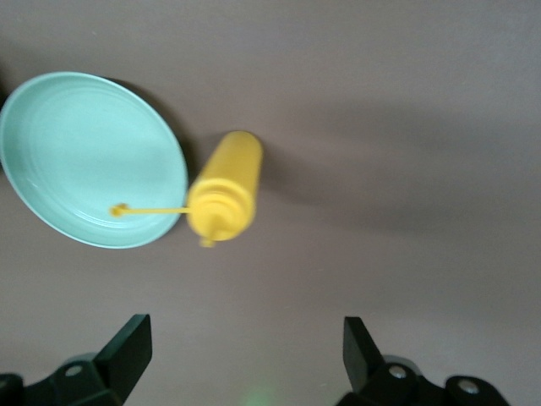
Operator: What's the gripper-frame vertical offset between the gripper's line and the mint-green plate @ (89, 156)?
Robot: Up: 3.5in
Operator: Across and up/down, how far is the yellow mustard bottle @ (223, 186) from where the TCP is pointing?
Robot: Left: 0.9in / up: 2.5in
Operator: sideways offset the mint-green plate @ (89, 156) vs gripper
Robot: Left: 7.6in
